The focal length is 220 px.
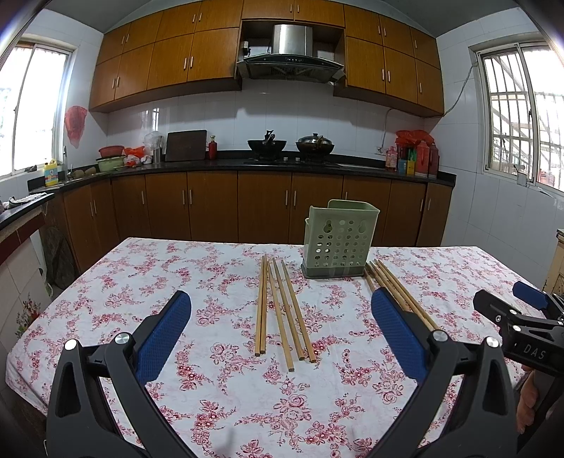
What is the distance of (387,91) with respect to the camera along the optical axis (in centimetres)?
143.0

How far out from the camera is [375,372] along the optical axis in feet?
0.660

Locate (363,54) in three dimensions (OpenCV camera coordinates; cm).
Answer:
(70.4, -148.6, 130.7)

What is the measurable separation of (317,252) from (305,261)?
0.111ft

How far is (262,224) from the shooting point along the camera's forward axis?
1.574 meters

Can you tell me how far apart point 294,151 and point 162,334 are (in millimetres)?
1993

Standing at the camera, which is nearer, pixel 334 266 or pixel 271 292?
pixel 271 292

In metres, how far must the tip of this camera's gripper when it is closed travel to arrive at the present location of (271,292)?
0.242

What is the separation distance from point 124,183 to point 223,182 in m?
0.854

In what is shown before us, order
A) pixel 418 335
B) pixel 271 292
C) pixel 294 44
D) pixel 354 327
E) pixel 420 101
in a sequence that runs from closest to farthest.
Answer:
pixel 418 335, pixel 354 327, pixel 271 292, pixel 294 44, pixel 420 101

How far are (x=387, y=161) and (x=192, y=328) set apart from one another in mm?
2203

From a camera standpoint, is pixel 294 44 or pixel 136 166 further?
pixel 136 166

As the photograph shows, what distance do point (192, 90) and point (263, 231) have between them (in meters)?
1.448

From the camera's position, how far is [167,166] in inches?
56.61

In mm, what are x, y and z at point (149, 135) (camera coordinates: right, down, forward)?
(-1293, -912, 1701)

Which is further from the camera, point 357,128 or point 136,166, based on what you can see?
point 357,128

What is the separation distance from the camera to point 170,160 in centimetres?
179.4

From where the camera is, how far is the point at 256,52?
1.563m

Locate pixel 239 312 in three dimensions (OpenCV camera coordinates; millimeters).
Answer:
(-63, 126, 305)

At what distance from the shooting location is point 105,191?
1.310 metres

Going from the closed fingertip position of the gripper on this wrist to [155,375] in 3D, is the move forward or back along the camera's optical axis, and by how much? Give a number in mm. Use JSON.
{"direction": "back", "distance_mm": 66}

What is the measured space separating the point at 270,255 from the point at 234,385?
31.6 cm

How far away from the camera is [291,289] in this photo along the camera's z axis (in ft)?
1.191

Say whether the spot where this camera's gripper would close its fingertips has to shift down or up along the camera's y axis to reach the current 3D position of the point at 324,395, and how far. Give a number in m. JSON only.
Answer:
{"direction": "down", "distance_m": 0.143}

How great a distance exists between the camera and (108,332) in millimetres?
211

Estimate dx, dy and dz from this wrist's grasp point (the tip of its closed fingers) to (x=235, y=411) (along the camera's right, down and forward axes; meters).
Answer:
(-0.045, 0.147, 0.025)

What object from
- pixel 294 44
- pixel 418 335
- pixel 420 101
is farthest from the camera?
pixel 420 101
